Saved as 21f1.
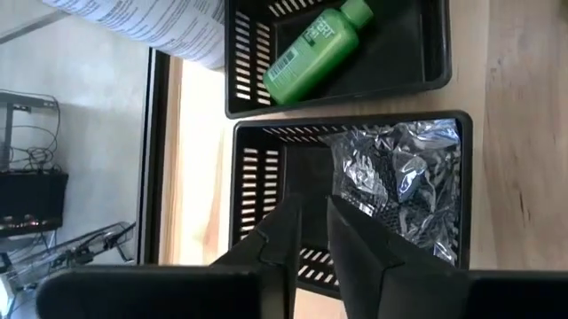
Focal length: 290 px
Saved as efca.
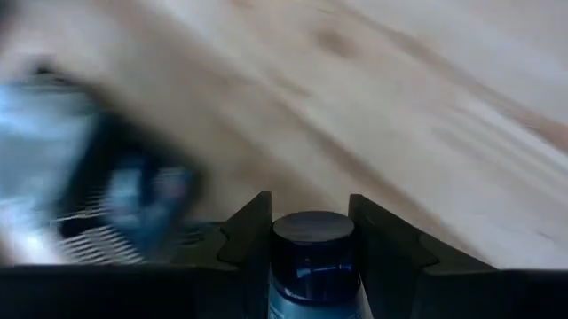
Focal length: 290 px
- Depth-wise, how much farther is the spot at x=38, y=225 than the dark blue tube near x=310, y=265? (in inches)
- The spot at x=38, y=225 is farther by 8.1 in.
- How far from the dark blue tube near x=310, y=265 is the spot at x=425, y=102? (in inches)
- They're about 7.3 in apart.
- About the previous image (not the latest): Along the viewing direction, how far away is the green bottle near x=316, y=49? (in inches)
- I'd say 8.6 in.
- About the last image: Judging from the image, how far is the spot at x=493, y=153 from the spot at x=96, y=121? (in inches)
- My estimate is 13.0 in.
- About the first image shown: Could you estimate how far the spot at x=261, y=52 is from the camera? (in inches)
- I'd estimate 10.0 in.
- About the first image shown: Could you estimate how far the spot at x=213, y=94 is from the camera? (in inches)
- About 12.1 in.
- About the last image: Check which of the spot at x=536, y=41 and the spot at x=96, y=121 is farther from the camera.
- the spot at x=96, y=121
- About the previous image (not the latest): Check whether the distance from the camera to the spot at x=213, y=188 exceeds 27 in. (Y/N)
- N.
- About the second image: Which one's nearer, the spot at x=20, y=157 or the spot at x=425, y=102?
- Looks like the spot at x=425, y=102.
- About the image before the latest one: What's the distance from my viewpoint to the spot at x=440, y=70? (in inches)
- Roughly 6.1 in from the viewpoint.
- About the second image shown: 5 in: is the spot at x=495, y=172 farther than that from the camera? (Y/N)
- Y.
